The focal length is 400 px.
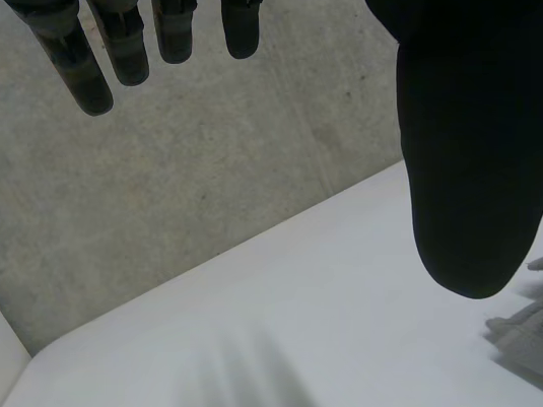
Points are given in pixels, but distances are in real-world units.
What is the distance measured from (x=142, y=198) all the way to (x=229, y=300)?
24.7 centimetres

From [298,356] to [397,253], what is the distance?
16.4cm

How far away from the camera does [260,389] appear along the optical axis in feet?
1.049

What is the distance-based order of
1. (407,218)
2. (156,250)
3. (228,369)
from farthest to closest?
1. (156,250)
2. (407,218)
3. (228,369)

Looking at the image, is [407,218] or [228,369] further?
[407,218]

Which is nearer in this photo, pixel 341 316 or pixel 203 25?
pixel 341 316

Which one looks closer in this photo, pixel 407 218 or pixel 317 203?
pixel 407 218

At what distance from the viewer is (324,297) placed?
409 millimetres

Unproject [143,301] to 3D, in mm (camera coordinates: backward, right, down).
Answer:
(-610, -200, 154)

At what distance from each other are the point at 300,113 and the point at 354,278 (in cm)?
36.0

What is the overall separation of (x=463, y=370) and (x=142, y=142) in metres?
0.533

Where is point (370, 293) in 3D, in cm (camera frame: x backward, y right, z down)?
(-38.0, 9.4, 8.6)

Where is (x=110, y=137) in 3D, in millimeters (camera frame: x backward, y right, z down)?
(-611, -251, -103)

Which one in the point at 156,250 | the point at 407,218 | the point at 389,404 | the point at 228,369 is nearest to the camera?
the point at 389,404

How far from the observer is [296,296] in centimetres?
43.4

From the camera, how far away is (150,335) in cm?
49.4

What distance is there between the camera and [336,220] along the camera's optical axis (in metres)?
0.599

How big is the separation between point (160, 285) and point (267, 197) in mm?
232

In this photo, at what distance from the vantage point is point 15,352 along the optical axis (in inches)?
22.19

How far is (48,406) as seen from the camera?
433mm

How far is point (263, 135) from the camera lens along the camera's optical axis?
676 millimetres

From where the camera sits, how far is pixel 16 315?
0.601 meters
